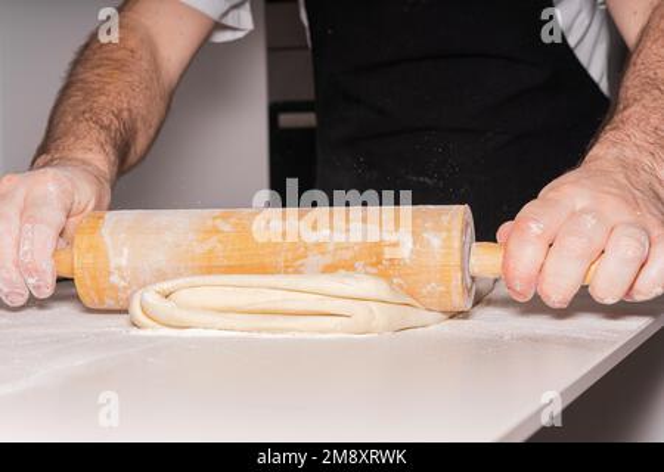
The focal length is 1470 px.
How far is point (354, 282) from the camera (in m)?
1.14
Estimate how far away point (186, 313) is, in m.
1.15
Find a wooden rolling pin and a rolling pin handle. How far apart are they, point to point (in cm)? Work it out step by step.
Wooden rolling pin: at (281, 245), depth ≈ 120.9 cm
Rolling pin handle: at (495, 261), depth ≈ 118.8 cm
Difference across the image ≈ 17.4 cm
Depth difference = 120.9 − 118.8 = 2.1 cm
Distance = √(difference across the image² + depth difference²) = √(17.4² + 2.1²) = 17.5 cm
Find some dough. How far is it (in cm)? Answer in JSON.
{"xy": [281, 304], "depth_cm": 114.3}
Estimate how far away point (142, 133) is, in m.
1.66
